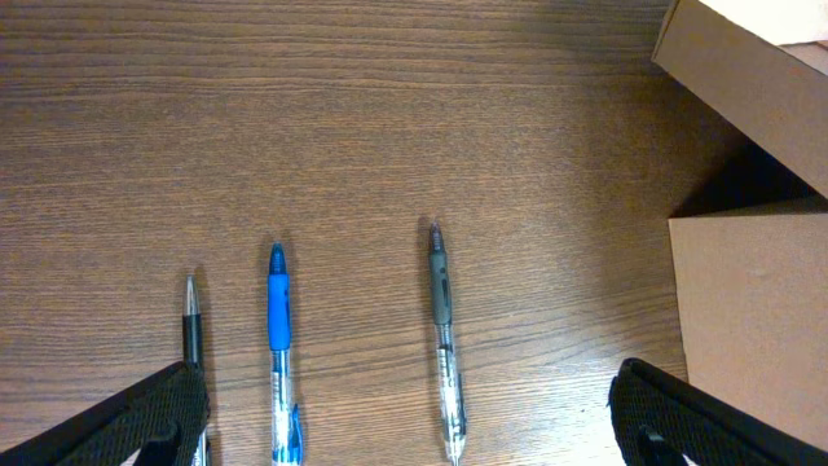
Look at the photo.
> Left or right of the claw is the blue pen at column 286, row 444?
left
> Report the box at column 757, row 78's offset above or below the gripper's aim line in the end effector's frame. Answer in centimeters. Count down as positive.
-5.2
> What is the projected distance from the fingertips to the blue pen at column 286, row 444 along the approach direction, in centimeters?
8.4
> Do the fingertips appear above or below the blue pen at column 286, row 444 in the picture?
above
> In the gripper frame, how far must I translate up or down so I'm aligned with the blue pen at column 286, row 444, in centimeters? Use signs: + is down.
13.3
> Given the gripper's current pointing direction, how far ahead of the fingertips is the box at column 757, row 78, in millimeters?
139
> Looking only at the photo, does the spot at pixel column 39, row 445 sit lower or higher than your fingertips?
lower
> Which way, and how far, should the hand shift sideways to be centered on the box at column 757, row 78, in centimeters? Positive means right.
16.3
